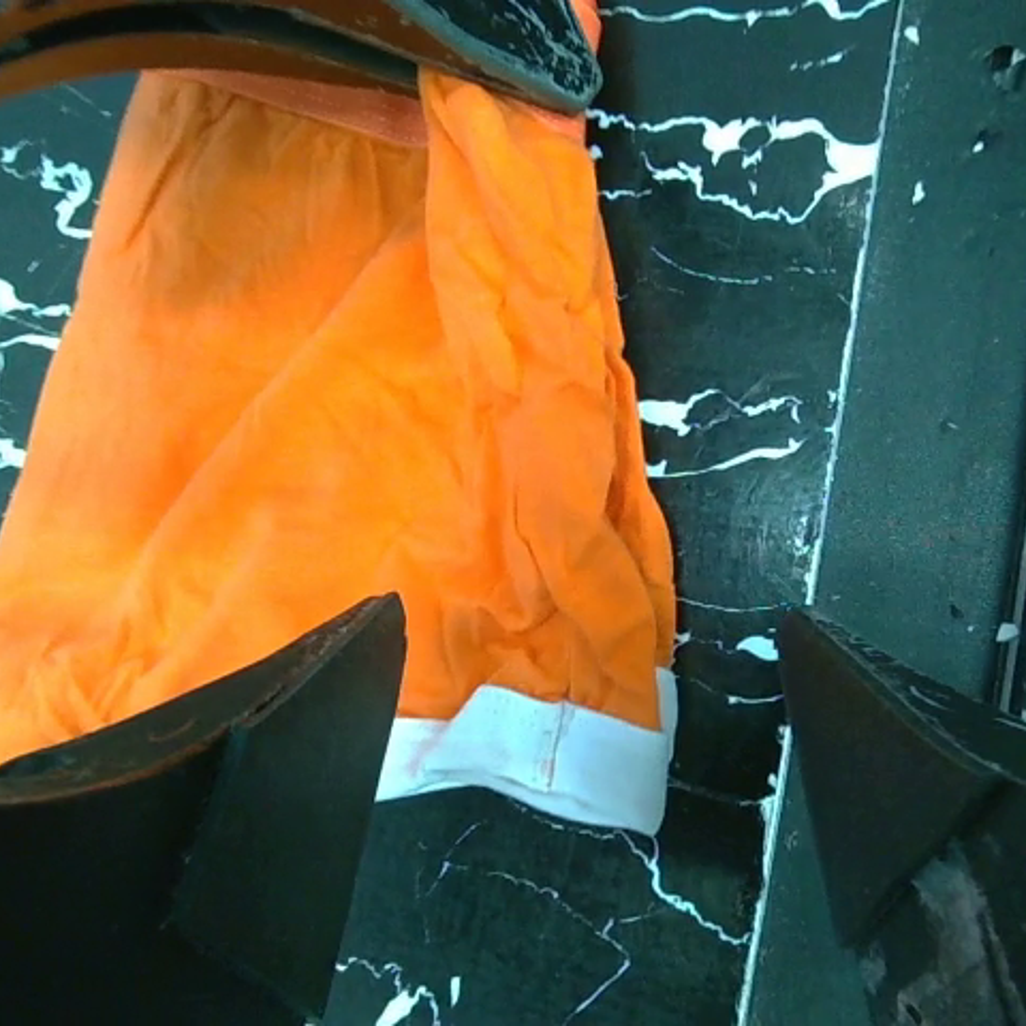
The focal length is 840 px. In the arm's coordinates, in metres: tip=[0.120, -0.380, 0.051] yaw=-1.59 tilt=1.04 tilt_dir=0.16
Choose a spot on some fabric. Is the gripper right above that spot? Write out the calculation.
Fabric: at (343, 383)
Going straight down, the gripper lands at: (600, 629)
Error right in the image: about -0.063 m
Error up in the image: about 0.055 m
Image right, in the arm's axes = (cos(yaw), sin(yaw)) = (cos(-1.59), sin(-1.59)) = (-0.019, -1.000)
Image up, in the arm's axes = (-sin(yaw), cos(yaw)) = (1.000, -0.019)
Move = error right * image right + error up * image up = -0.063 * (-0.019, -1.000) + 0.055 * (1.000, -0.019) = (0.056, 0.062) m
Target = tip + move = (0.120, -0.380) + (0.056, 0.062) = (0.176, -0.318) m
Distance to move = sqrt(0.056^2 + 0.062^2) = 0.084 m
Lined up (within 0.02 m)? 0.084 >= 0.02, so no
